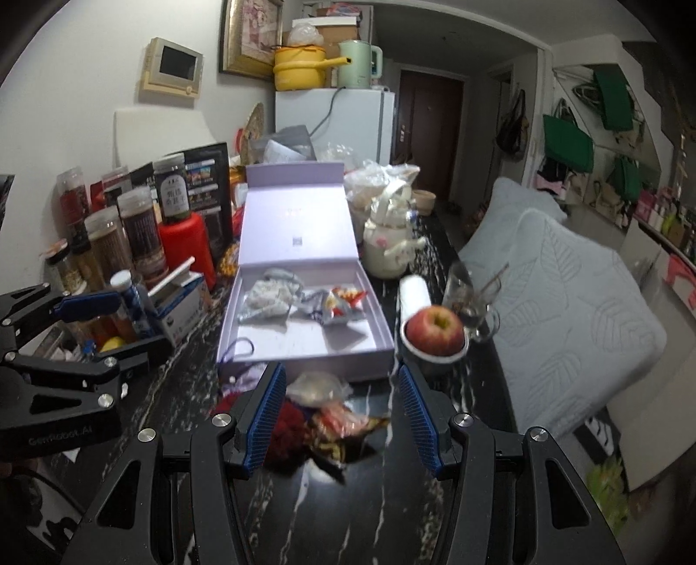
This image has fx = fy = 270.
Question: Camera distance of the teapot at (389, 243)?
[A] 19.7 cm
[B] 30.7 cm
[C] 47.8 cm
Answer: [C]

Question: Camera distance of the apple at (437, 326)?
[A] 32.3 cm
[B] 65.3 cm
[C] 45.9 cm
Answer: [A]

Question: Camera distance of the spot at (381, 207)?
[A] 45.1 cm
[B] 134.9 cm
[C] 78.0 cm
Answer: [A]

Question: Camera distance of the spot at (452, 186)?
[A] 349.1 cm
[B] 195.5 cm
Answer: [A]

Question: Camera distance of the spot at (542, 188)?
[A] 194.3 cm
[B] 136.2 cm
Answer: [B]

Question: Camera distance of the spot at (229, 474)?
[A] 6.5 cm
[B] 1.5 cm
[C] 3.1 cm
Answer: [A]

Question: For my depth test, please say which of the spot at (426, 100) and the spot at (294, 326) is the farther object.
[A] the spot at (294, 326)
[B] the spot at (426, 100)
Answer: [B]

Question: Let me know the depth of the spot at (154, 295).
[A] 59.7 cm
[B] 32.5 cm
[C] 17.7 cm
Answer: [B]

